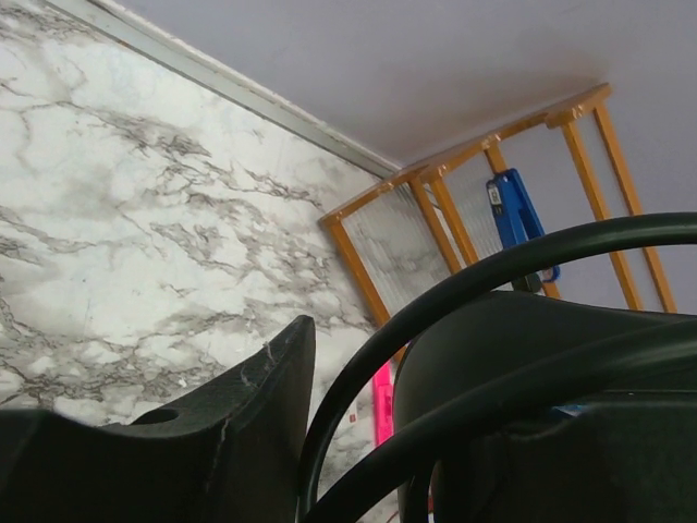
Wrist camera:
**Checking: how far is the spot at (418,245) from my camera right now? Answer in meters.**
~0.690 m.

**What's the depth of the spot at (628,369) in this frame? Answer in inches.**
~2.5 in.

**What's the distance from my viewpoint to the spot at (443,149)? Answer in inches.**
~25.3 in.

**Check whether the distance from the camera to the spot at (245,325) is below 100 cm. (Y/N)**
Y.

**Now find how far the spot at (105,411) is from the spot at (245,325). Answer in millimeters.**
~147 mm.

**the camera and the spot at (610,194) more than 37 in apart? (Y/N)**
N.

